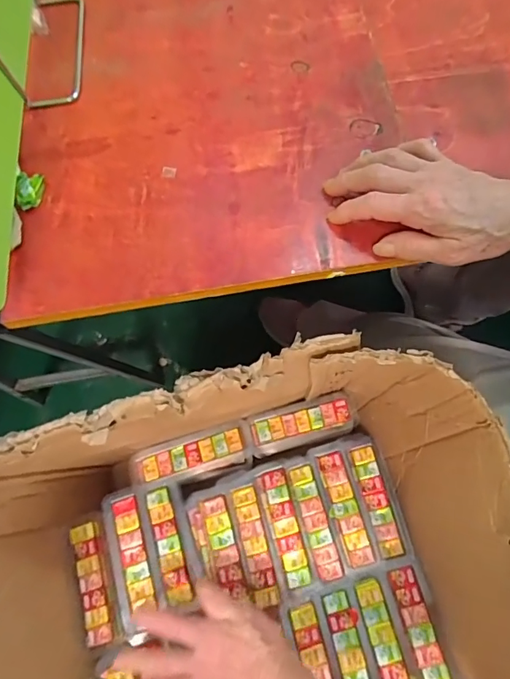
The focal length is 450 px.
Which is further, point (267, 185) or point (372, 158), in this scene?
point (267, 185)

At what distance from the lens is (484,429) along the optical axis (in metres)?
0.344

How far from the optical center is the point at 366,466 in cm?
55.3

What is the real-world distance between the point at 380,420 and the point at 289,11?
46.1 centimetres

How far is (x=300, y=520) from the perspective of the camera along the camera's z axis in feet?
1.754

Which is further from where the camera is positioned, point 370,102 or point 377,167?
point 370,102

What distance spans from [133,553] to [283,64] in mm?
540

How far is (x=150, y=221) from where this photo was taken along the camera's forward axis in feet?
1.227

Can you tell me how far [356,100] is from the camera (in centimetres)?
39.3

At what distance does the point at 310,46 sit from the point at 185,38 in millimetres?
129

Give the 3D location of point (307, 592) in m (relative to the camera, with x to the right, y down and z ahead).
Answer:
(0.059, 0.271, 0.516)

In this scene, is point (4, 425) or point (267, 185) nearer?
point (267, 185)

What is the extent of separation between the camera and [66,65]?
1.431 ft

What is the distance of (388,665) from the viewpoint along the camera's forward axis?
485mm

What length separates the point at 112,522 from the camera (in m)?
0.550

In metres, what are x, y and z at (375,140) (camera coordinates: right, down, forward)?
(0.108, -0.177, 0.380)

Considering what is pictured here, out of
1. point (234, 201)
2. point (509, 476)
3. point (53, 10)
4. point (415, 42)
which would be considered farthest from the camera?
point (53, 10)

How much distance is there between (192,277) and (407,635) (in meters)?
0.429

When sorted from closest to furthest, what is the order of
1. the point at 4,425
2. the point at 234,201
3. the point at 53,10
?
1. the point at 234,201
2. the point at 53,10
3. the point at 4,425

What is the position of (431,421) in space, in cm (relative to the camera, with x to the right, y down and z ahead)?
(16.8, 7.7, 42.6)

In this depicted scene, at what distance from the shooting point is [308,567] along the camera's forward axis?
51.4 centimetres

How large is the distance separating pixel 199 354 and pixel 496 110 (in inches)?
30.76

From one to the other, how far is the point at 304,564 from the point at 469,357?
0.949 feet
